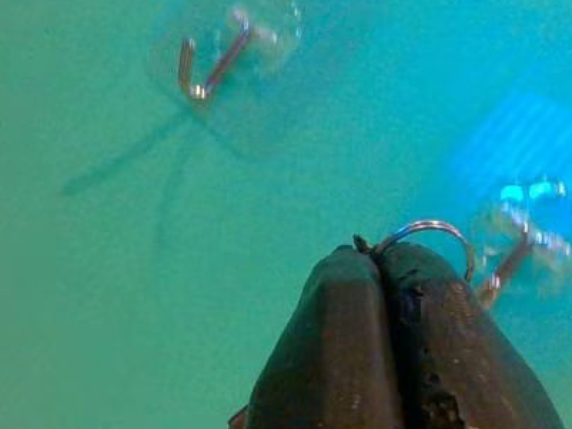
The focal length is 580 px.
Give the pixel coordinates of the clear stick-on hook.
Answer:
(524, 241)

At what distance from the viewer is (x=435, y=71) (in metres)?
0.17

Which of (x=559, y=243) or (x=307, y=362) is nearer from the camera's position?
(x=307, y=362)

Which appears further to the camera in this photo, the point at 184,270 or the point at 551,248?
the point at 184,270

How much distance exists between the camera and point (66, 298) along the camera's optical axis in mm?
204

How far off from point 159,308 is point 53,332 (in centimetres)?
4.1

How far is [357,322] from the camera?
71 millimetres

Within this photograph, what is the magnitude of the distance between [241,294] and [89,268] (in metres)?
0.06

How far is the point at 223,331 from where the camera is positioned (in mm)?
181

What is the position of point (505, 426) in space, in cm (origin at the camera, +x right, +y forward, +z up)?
(2.3, 5.9, -2.2)

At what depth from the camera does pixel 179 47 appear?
203mm

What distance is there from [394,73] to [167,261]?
9.4 cm

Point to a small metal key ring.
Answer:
(425,235)

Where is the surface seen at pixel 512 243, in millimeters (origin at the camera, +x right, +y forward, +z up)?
(63, 155, -8)

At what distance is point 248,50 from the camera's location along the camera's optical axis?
19.3cm

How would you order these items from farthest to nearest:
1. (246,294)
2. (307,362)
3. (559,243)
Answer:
(246,294) > (559,243) > (307,362)

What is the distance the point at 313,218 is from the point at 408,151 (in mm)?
35

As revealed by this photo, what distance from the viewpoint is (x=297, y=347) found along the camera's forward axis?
2.77 inches

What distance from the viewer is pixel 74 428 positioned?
19.5 cm
